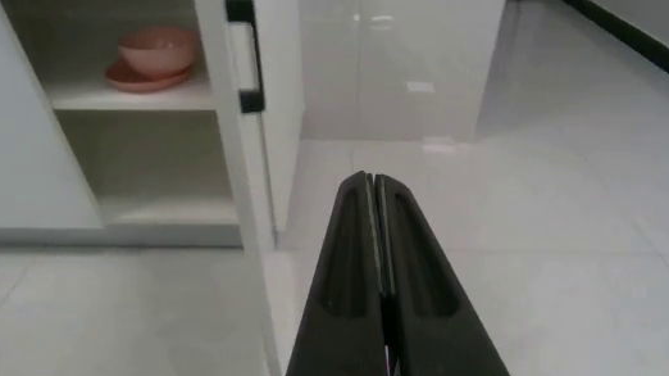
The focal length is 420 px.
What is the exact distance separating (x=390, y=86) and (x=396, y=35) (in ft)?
0.508

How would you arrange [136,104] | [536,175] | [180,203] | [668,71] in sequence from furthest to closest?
[668,71] → [536,175] → [180,203] → [136,104]

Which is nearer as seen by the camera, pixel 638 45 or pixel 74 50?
pixel 74 50

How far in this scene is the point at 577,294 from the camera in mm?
903

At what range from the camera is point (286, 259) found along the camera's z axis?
979mm

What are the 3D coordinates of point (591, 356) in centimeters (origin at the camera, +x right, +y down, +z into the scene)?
(50.4, 33.0, 79.5)

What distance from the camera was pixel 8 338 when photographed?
0.830m

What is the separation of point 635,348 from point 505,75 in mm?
1229

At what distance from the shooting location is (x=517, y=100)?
1.569 metres

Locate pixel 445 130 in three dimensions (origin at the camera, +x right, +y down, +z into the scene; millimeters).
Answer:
(364, -189, 1368)

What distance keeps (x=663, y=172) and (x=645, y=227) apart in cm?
29.6

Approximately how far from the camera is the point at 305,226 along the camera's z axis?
3.510 feet

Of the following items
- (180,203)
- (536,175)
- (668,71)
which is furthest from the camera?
(668,71)

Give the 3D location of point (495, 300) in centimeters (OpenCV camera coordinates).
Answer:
(34.9, 24.5, 89.0)

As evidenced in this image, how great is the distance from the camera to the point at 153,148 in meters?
1.096

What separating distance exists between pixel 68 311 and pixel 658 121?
1873 millimetres

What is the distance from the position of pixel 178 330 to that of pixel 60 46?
67.3 cm

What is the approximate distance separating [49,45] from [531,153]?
4.362 feet

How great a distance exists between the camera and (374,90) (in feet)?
4.239

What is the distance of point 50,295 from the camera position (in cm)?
90.5

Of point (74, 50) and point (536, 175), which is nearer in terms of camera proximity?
point (74, 50)

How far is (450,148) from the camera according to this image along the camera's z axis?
134.0 cm
